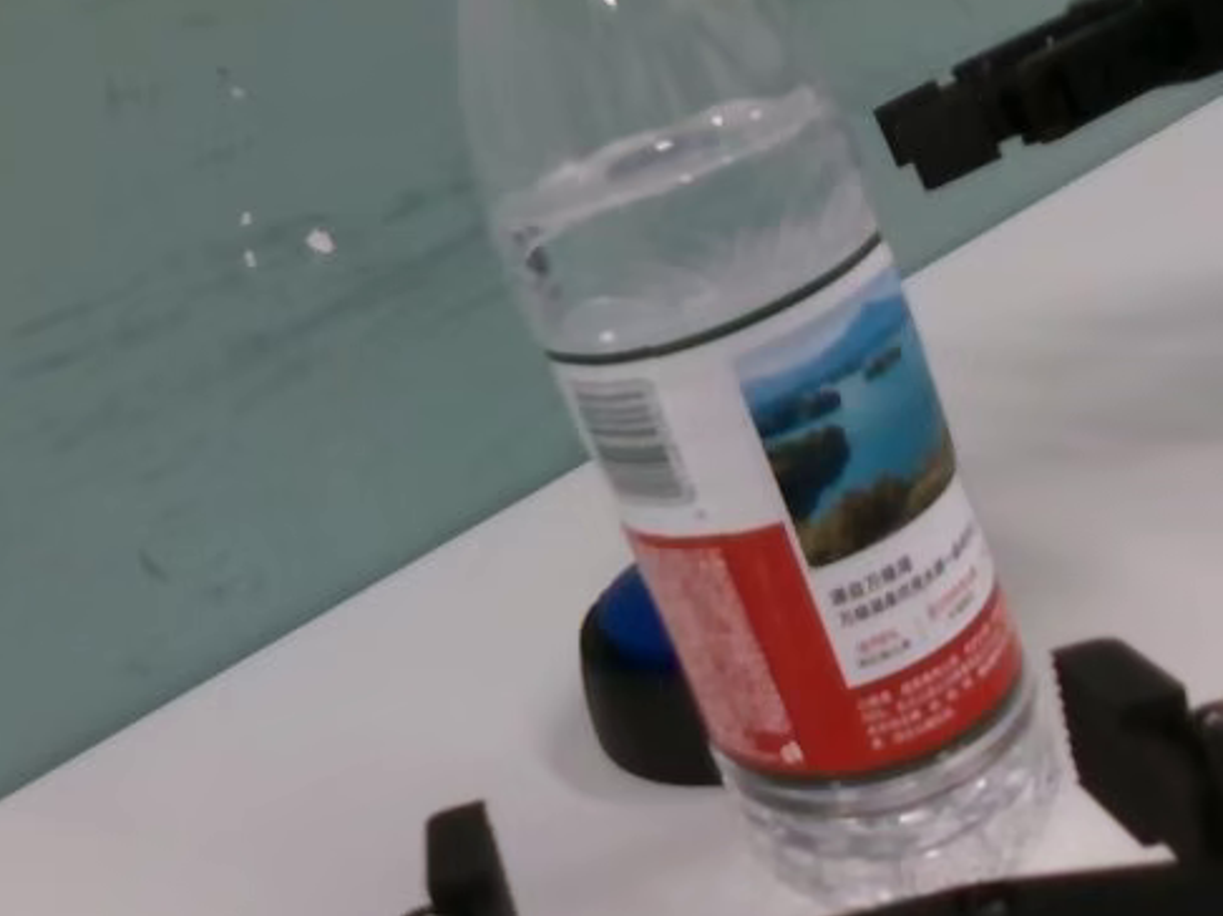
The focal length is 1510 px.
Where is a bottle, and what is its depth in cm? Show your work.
Position in the image: (683, 227)
Edge pixels: (576, 423), (904, 301)
Span in the image = sqrt((904 - 576)**2 + (423 - 301)**2) = 350 px
Real span ~ 6.0 cm
Depth = focal length * real span / span in the image = 1510 * 6.0 / 350 = 25.9 cm
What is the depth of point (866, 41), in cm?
62.1
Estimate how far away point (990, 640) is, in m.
0.276
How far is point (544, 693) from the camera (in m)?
0.437
